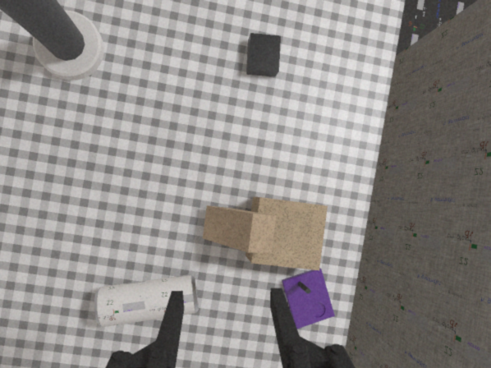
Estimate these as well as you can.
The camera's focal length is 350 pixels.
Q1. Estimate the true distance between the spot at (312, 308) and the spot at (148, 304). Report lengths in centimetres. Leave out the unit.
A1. 24.6

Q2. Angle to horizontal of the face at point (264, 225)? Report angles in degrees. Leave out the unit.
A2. 32

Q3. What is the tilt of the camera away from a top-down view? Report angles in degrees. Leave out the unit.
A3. 9

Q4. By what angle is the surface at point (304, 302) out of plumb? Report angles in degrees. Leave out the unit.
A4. 90

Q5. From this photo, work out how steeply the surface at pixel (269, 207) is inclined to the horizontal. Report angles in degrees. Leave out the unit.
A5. 0

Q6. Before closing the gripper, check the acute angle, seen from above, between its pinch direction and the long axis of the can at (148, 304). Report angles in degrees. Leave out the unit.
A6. 5

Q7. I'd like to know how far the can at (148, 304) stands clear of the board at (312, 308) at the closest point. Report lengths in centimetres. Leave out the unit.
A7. 12.9

